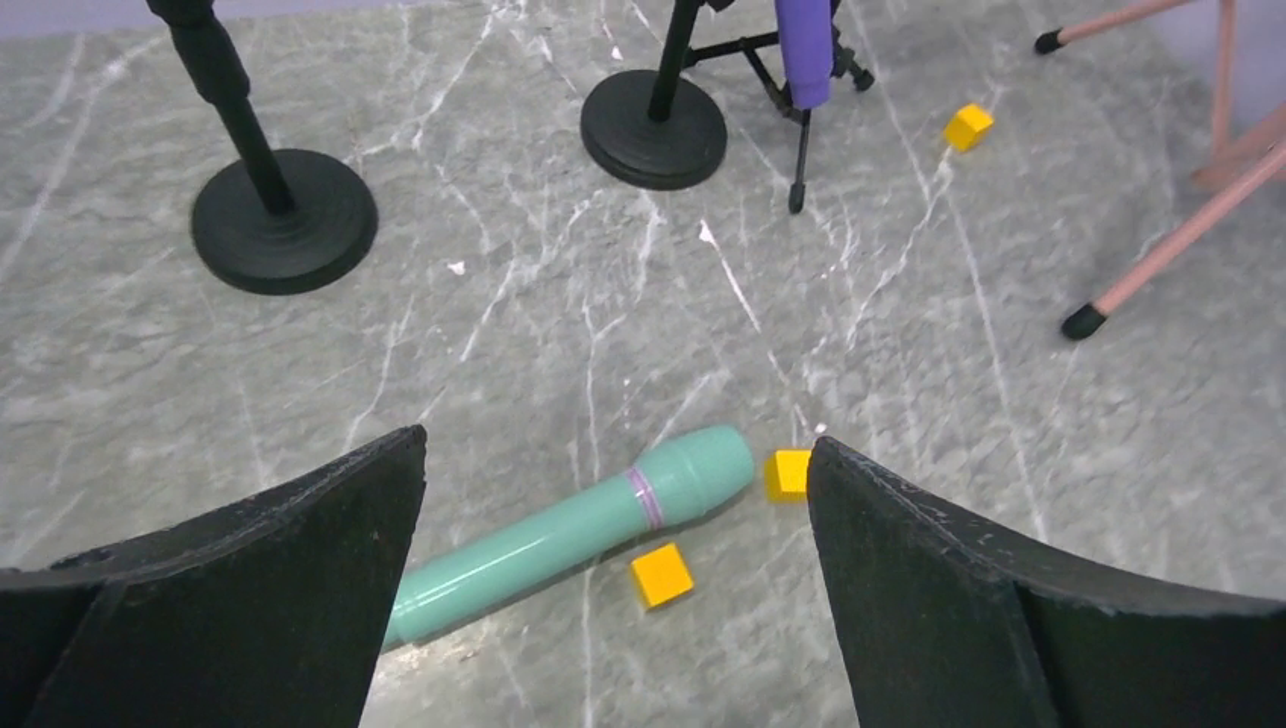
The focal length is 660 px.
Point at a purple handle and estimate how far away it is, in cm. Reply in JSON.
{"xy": [806, 56], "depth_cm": 41.0}
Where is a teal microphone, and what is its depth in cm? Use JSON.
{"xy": [693, 470], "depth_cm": 35.0}
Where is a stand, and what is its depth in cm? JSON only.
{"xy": [282, 211], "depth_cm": 40.8}
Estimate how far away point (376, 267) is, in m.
0.425
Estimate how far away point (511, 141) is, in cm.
49.1
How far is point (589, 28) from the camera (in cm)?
56.1
